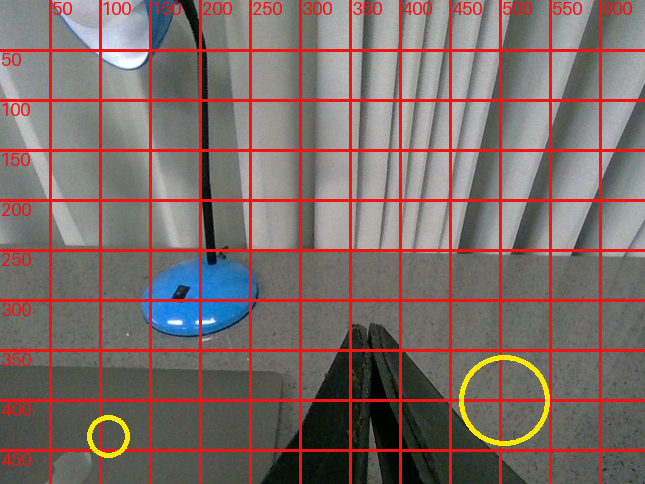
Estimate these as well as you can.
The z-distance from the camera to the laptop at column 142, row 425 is thirty-four centimetres.
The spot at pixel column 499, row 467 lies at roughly six centimetres from the camera.
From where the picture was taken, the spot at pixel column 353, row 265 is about fifty-six centimetres away.
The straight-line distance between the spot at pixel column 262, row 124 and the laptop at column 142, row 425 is thirty-four centimetres.
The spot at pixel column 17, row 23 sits forty-four centimetres from the camera.
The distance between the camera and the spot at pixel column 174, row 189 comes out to fifty-five centimetres.
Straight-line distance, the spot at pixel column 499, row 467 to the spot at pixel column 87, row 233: sixty-six centimetres.
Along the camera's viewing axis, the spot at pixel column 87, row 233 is fifty-nine centimetres out.
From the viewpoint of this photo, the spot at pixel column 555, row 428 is thirty-five centimetres away.
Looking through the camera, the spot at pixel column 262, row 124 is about forty-eight centimetres away.
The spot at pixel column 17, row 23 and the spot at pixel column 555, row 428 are sixty-eight centimetres apart.
